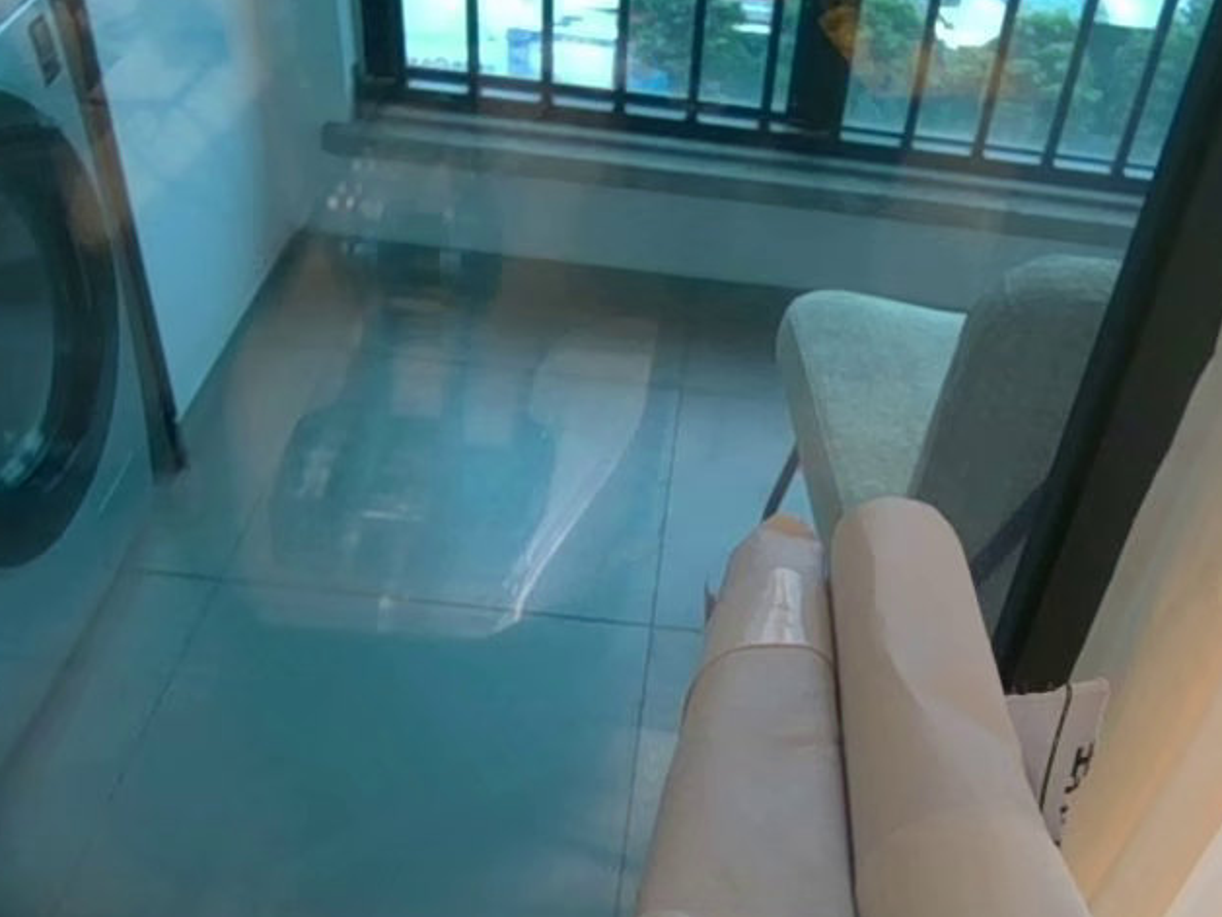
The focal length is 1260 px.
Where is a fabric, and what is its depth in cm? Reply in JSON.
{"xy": [862, 343], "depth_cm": 70.1}
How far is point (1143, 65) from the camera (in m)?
0.59
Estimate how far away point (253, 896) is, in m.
1.05
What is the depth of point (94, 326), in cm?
71.8
